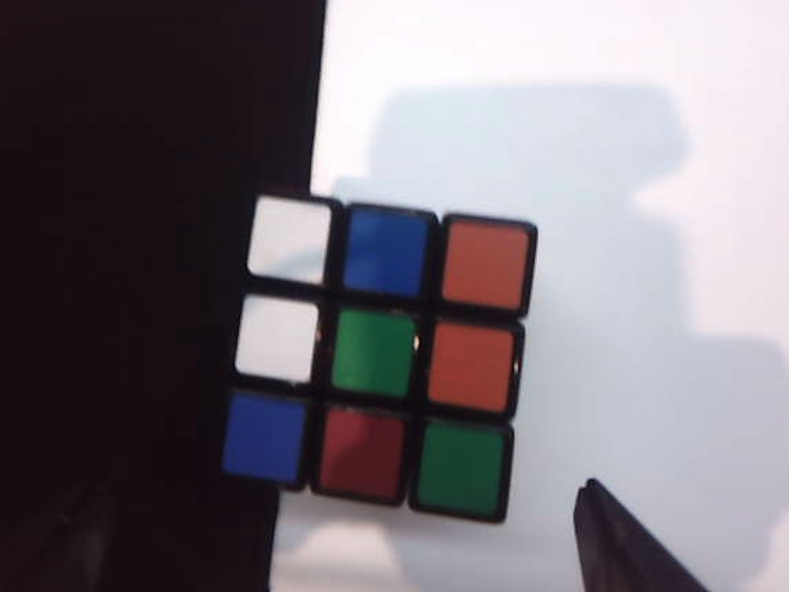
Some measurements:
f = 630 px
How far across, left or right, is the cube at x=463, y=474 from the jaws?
19 millimetres right
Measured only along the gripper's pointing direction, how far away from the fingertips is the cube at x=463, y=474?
about 18 millimetres
